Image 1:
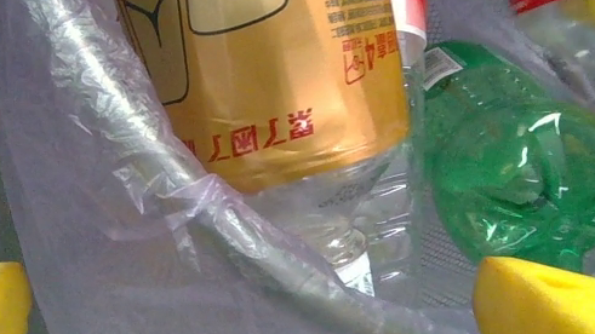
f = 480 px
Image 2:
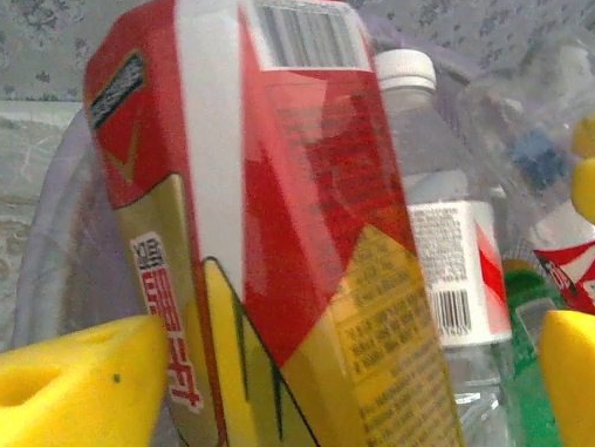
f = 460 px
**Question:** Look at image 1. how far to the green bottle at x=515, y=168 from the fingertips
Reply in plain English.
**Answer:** The gap between the jaw tips and the green bottle at x=515, y=168 is about 10.6 centimeters.

